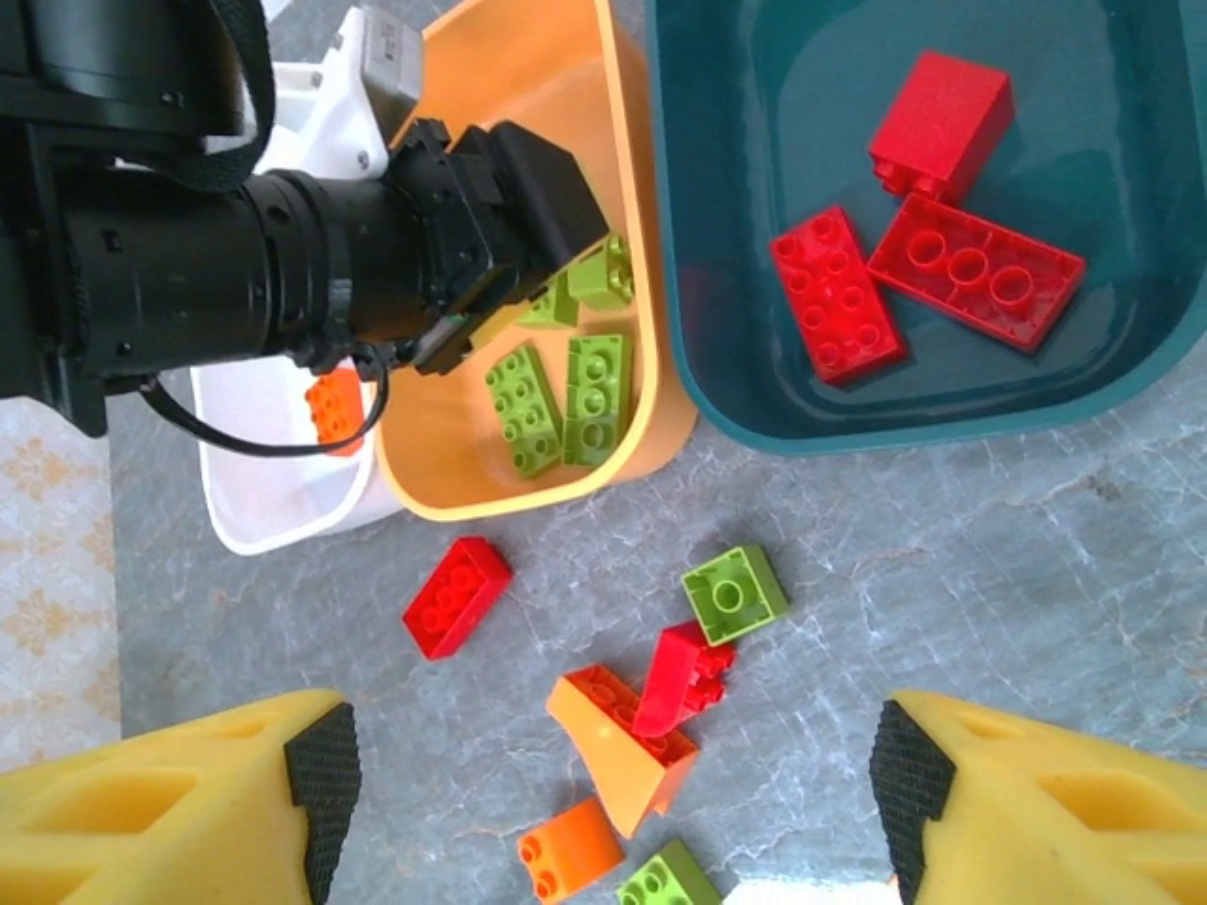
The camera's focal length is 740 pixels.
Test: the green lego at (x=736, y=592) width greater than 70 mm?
No

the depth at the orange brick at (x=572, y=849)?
It's roughly 33.8 cm from the lens.

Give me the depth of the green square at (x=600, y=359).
About 35.1 cm from the camera.

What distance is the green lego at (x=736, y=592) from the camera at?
I'd say 31.0 cm.

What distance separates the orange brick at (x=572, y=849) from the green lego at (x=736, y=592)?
About 14.5 cm, straight-line.

